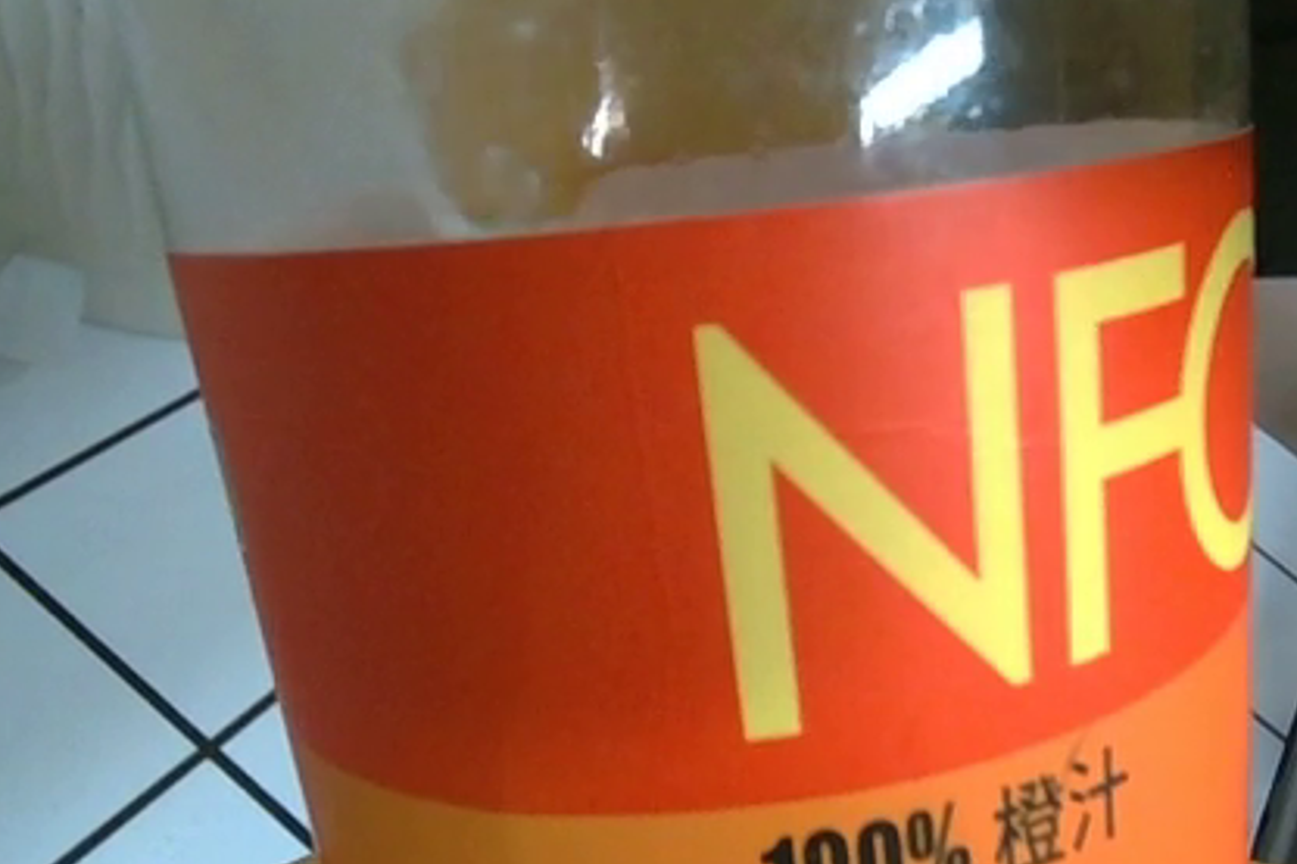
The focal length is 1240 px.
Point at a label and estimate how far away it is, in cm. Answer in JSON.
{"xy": [752, 587], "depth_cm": 5.0}
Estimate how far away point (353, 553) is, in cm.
5.4
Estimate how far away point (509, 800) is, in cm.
5.4
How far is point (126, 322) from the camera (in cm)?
41.4
